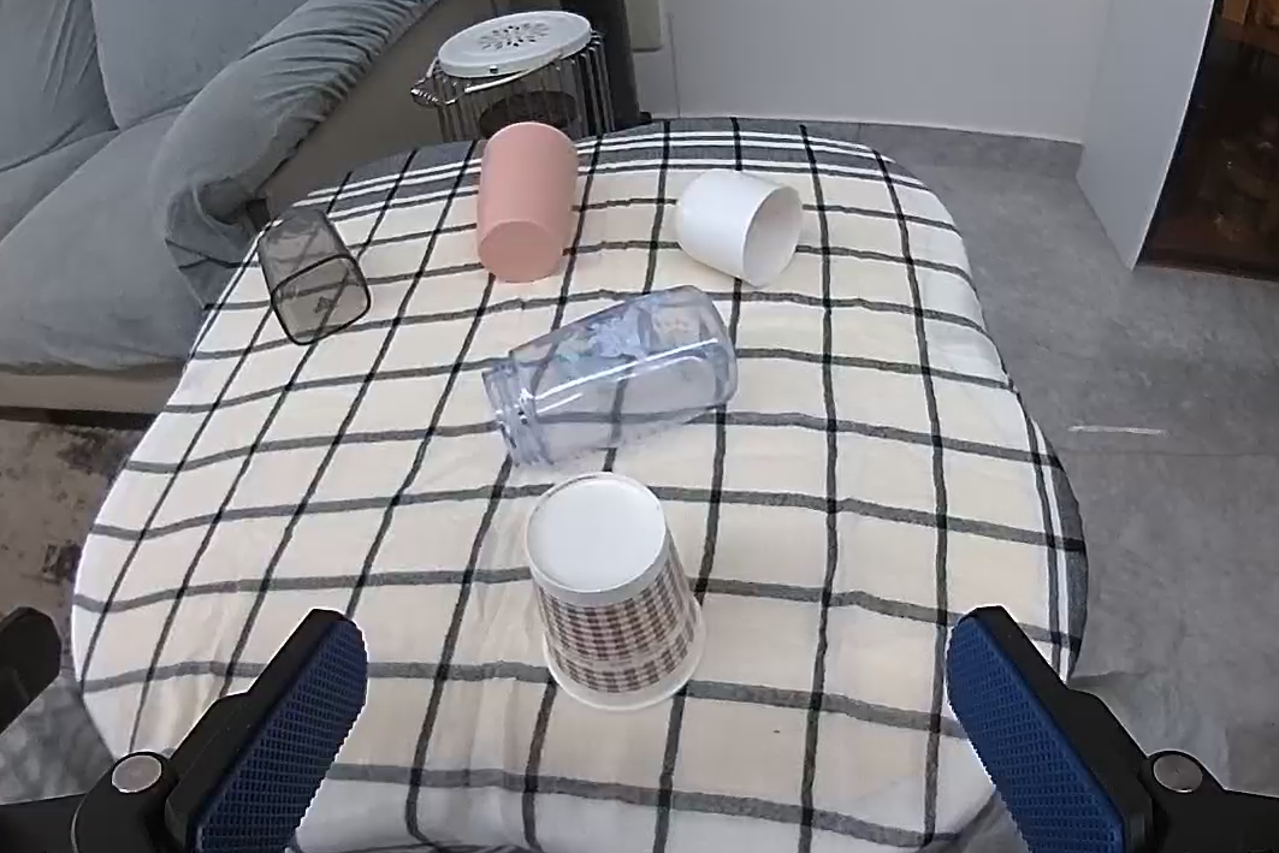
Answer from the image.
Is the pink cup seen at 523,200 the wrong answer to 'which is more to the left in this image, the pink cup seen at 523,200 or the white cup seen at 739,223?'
no
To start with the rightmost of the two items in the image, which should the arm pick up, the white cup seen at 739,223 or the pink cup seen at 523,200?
the white cup
